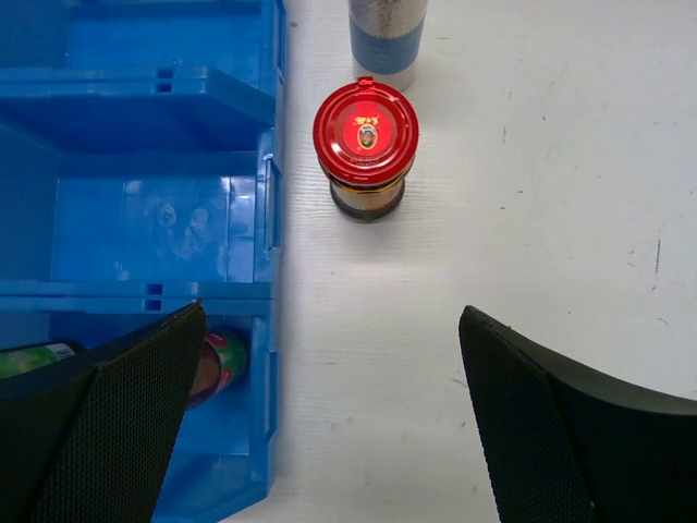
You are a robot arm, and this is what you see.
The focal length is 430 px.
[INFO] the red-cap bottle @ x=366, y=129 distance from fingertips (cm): 15.2
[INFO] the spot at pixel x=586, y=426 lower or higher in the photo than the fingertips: lower
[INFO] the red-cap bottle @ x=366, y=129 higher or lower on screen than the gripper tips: higher
